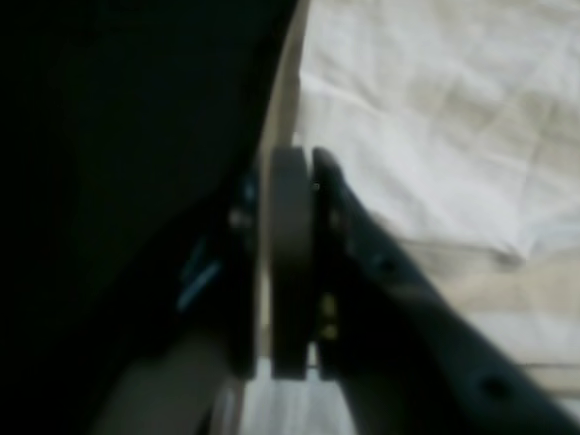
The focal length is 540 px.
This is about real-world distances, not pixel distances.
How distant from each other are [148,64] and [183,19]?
0.020 meters

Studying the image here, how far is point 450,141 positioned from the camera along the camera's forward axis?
0.179 m

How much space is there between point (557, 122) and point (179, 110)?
12.5 cm

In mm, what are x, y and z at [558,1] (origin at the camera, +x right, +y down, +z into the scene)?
(93, -75, 188)

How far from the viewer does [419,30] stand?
185mm

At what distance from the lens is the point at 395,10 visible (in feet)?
0.613

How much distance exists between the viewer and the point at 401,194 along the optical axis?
0.570 ft

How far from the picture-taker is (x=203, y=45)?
18.5 centimetres

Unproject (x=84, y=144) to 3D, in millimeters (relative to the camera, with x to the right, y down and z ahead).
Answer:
(-68, -24, 178)

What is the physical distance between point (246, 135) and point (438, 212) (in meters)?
0.067

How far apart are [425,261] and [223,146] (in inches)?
2.93

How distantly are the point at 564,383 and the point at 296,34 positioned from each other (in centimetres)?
14.2

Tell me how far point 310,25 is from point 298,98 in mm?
27

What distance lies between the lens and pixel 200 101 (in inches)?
7.13

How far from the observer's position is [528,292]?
0.172 metres

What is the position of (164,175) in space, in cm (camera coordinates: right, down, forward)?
(-4.1, -1.4, 17.6)

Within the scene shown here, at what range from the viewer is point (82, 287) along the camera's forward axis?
6.66 inches

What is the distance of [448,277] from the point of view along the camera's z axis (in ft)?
0.563
